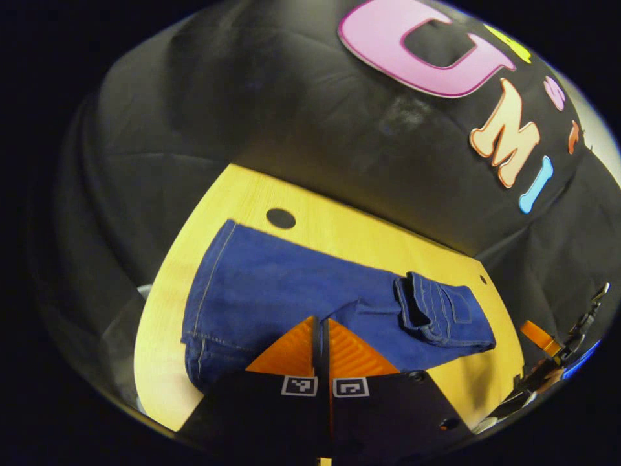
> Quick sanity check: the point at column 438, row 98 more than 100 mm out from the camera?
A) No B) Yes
B
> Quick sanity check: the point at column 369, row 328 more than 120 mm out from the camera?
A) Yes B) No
A
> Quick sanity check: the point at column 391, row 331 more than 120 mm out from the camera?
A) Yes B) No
A
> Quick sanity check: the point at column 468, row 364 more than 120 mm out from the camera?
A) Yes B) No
A
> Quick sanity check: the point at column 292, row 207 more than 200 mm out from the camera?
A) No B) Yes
B
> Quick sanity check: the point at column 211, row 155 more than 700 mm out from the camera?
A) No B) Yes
A
